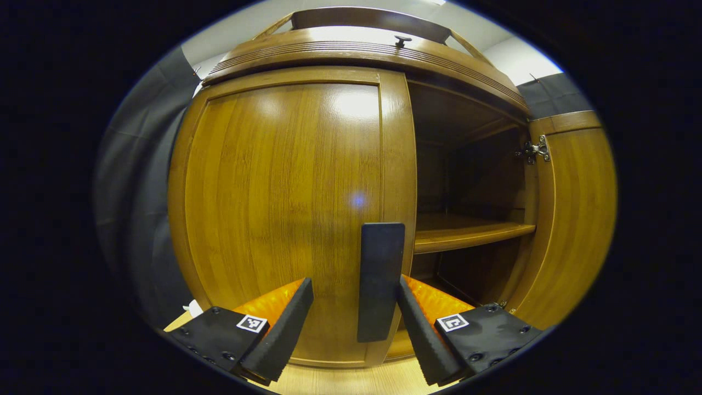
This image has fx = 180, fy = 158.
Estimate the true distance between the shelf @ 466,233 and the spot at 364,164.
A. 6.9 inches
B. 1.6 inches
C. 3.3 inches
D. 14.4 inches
A. 6.9 inches
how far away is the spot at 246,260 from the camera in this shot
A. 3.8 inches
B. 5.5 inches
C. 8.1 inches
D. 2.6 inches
B. 5.5 inches
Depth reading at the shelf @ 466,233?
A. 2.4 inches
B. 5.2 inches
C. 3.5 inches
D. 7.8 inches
D. 7.8 inches
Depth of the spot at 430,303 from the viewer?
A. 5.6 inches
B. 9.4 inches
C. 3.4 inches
C. 3.4 inches
